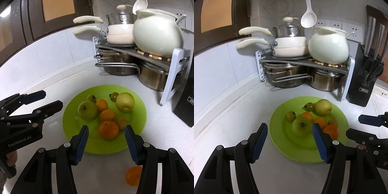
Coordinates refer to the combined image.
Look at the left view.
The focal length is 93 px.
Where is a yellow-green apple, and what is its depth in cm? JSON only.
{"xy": [125, 101], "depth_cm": 21.4}
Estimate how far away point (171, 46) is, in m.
0.145
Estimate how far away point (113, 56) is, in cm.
32.0
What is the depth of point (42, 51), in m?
0.309
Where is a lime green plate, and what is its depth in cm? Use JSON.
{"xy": [136, 123], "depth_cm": 20.1}
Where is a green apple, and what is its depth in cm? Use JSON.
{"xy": [87, 110], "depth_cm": 20.7}
